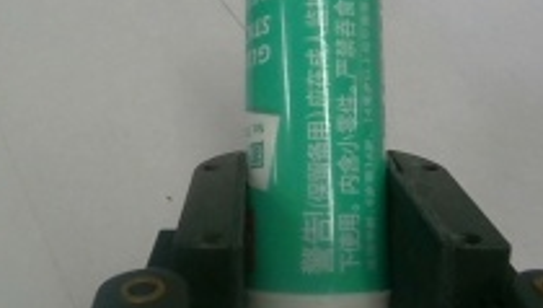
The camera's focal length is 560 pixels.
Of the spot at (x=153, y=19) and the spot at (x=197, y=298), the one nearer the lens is the spot at (x=197, y=298).
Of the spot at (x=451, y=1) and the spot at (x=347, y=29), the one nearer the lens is the spot at (x=347, y=29).
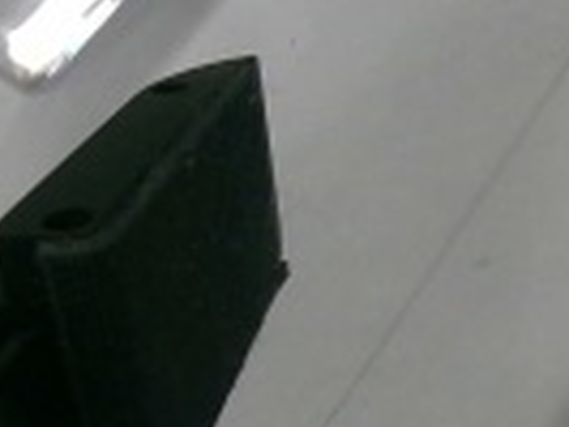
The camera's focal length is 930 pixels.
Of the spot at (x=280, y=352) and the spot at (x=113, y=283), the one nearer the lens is the spot at (x=113, y=283).
